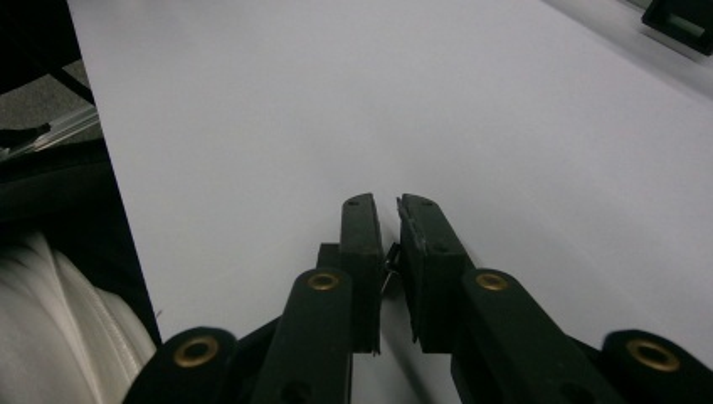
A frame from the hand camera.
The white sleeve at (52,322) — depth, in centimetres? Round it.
17
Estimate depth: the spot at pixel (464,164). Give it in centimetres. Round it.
13
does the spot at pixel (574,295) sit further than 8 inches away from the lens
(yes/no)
No.
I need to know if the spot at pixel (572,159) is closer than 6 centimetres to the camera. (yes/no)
No.
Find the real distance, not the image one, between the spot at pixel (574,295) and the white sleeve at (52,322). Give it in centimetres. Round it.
22
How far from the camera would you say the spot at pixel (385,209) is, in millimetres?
105
